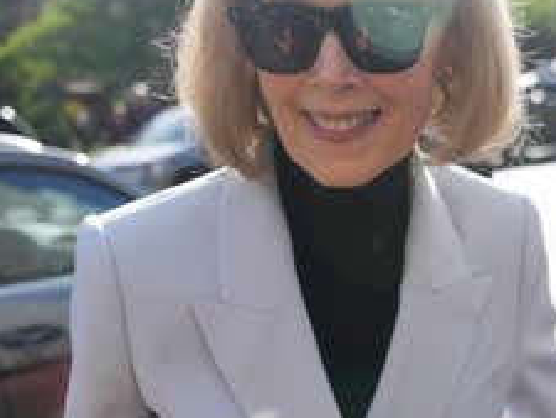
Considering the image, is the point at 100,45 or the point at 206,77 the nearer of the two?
the point at 206,77

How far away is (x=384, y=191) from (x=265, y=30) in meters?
0.25

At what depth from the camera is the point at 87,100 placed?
127 ft

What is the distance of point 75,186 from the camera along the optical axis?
15.1 feet

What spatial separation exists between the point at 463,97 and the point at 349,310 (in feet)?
1.20

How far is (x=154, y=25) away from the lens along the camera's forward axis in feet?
133

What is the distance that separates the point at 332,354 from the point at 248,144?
0.99ft

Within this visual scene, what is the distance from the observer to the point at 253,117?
5.28ft

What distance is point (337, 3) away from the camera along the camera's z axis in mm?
1459

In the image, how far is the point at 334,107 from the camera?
1476 millimetres

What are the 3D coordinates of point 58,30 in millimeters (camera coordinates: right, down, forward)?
(-7131, -5795, 40849)

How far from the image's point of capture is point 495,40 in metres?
1.64

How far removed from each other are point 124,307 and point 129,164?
11808 mm

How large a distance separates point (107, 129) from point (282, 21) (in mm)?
33171

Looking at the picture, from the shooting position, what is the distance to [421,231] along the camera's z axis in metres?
1.53

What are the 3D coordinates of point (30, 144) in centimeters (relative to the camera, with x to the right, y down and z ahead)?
(-93, -24, 474)

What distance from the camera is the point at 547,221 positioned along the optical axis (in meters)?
13.7

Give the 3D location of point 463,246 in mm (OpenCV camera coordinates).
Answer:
(242, 48, 1575)

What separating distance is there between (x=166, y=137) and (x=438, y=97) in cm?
1269
